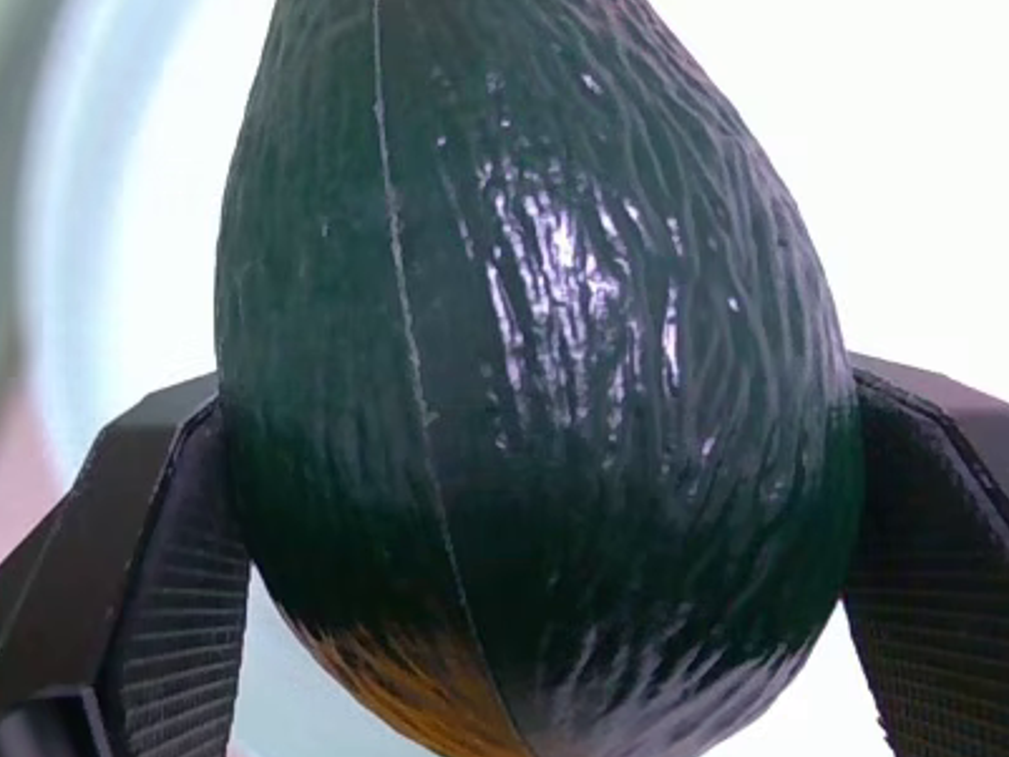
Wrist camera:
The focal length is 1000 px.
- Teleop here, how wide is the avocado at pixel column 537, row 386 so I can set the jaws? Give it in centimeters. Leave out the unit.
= 5
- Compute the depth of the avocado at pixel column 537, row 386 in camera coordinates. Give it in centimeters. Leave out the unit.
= 6
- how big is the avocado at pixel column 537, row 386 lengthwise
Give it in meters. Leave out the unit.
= 0.07
